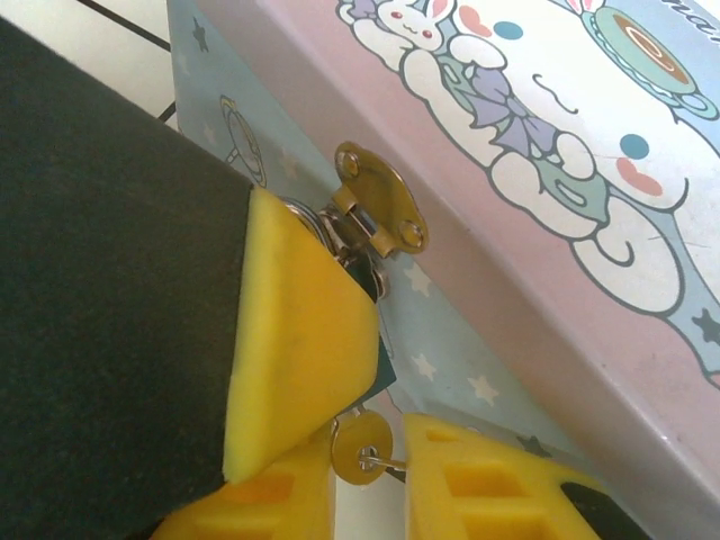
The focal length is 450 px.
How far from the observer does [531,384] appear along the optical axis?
71mm

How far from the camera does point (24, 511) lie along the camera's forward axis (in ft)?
0.123

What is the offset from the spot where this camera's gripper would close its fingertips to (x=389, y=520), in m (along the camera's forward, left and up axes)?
(0.048, -0.008, -0.044)

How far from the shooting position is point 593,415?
6.3 centimetres

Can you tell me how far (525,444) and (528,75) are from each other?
2.67 inches

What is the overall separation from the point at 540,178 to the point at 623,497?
5.0 cm

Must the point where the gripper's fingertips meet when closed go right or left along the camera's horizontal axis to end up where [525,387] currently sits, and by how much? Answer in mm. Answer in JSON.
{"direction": "right", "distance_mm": 25}

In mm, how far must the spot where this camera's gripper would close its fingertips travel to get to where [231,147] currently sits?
78

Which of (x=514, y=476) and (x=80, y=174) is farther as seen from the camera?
(x=514, y=476)

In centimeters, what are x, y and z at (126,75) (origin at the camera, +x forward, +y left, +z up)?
(18.8, 10.0, 8.5)

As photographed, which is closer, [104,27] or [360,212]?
[360,212]

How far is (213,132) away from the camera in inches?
4.58

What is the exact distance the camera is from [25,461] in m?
0.038

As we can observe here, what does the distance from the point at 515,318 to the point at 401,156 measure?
3.0cm

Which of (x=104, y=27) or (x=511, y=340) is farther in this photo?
(x=104, y=27)

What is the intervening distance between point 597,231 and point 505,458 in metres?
0.039

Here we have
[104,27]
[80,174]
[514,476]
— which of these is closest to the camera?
[80,174]

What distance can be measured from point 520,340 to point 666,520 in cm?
3.2

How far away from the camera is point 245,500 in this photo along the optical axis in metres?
0.062

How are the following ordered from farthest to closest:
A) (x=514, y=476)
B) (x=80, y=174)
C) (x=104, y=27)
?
(x=104, y=27)
(x=514, y=476)
(x=80, y=174)

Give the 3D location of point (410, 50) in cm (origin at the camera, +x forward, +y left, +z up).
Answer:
(7.6, -0.9, 3.9)

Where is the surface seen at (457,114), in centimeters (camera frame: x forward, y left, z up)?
(7.3, -1.6, 2.6)

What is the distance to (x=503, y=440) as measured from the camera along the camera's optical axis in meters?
0.085

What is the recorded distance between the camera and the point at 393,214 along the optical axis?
0.074m

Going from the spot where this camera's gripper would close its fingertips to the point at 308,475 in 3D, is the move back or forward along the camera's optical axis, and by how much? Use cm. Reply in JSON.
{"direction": "back", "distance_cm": 2.7}

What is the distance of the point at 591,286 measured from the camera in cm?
6.4
